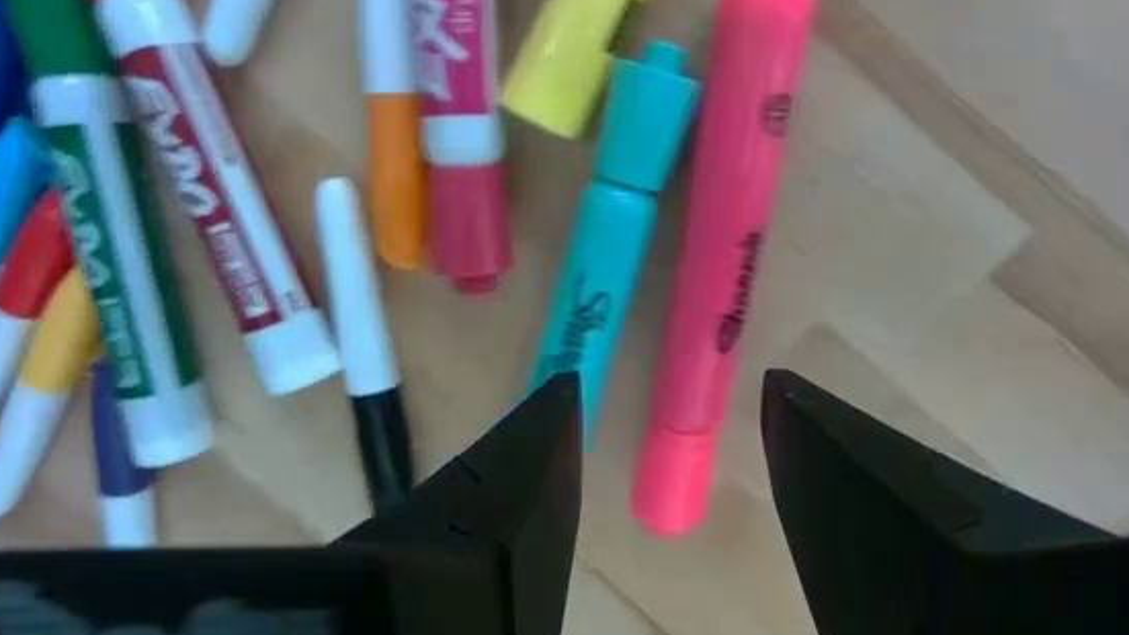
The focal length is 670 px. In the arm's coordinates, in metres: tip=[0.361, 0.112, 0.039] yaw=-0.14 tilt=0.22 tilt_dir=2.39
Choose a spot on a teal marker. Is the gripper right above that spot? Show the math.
Teal marker: pixel (609, 265)
Where the gripper would land: (698, 346)
Offset right in the image ≈ -0.019 m
Offset up in the image ≈ 0.016 m
Image right, in the arm's axes = (cos(yaw), sin(yaw)) = (cos(-0.14), sin(-0.14)) = (0.990, -0.140)
Image up, in the arm's axes = (-sin(yaw), cos(yaw)) = (0.140, 0.990)
Move = offset right × image right + offset up × image up = -0.019 × (0.990, -0.140) + 0.016 × (0.140, 0.990) = (-0.017, 0.018) m
Target = tip + move = (0.361, 0.112) + (-0.017, 0.018) = (0.344, 0.130) m
Distance to move = √((-0.017)² + 0.018²) = 0.025 m
Lined up (within 0.02 m)? 0.025 ≥ 0.02, so no
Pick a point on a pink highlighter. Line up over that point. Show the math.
Pink highlighter: pixel (718, 255)
Where the gripper would land: (698, 346)
Offset right in the image ≈ 0.003 m
Offset up in the image ≈ 0.020 m
Image right, in the arm's axes = (cos(yaw), sin(yaw)) = (cos(-0.14), sin(-0.14)) = (0.990, -0.140)
Image up, in the arm's axes = (-sin(yaw), cos(yaw)) = (0.140, 0.990)
Move = offset right × image right + offset up × image up = 0.003 × (0.990, -0.140) + 0.020 × (0.140, 0.990) = (0.006, 0.019) m
Target = tip + move = (0.361, 0.112) + (0.006, 0.019) = (0.367, 0.131) m
Distance to move = √(0.006² + 0.019²) = 0.01992 m
Lined up already (within 0.02 m)? 0.01992 < 0.02, so yes
